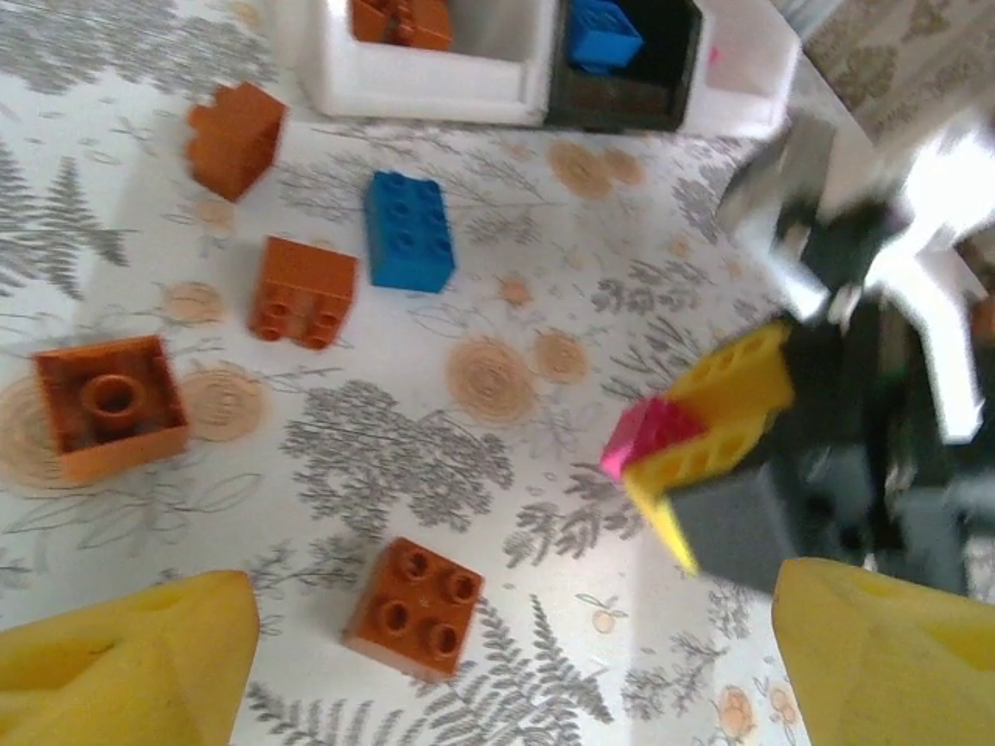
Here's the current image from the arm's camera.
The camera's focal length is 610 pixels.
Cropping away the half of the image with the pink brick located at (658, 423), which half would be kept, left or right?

left

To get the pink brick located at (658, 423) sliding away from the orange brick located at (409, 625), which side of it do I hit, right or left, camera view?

left

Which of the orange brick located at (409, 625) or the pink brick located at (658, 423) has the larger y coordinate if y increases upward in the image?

the pink brick

